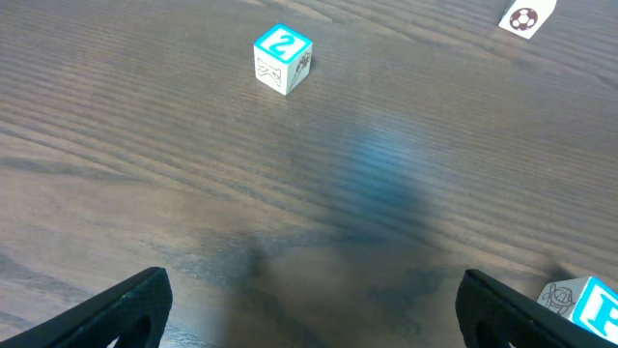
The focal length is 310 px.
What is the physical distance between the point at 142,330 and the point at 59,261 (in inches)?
4.73

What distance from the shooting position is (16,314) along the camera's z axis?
152 mm

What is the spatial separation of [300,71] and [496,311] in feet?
0.623

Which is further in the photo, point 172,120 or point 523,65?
point 523,65

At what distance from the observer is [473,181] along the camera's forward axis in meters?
0.211

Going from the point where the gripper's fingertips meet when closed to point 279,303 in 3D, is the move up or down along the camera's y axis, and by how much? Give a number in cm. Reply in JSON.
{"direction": "down", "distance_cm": 3.4}

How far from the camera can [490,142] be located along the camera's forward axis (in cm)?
22.8

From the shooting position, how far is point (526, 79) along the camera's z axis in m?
0.262

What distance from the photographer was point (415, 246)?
0.613 feet

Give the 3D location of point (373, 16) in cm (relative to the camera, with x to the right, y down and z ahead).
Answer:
(5.5, -14.1, 27.9)

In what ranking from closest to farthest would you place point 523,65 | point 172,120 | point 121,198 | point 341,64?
point 121,198 < point 172,120 < point 341,64 < point 523,65

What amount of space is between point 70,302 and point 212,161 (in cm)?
10.2

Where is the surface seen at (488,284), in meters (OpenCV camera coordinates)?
(0.046, 0.029, 0.081)

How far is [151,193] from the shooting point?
0.609ft

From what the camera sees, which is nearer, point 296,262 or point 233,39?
point 296,262

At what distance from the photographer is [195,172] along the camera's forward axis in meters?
0.195

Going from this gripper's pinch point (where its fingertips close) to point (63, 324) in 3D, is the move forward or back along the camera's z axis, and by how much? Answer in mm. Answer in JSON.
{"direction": "back", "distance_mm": 35}

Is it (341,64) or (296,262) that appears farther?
(341,64)

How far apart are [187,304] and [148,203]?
63mm

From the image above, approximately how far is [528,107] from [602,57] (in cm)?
11.4

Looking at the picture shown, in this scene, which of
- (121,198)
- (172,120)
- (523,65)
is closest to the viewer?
(121,198)

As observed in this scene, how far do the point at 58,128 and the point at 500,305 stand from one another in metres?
0.250

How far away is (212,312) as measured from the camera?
0.527ft

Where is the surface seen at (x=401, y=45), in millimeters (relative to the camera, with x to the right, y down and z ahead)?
(76, -109, 266)

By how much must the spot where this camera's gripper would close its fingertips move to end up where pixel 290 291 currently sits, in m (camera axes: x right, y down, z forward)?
(-0.011, 0.029, 0.074)

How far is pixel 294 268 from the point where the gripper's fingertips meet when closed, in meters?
0.082

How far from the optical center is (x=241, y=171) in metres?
0.198
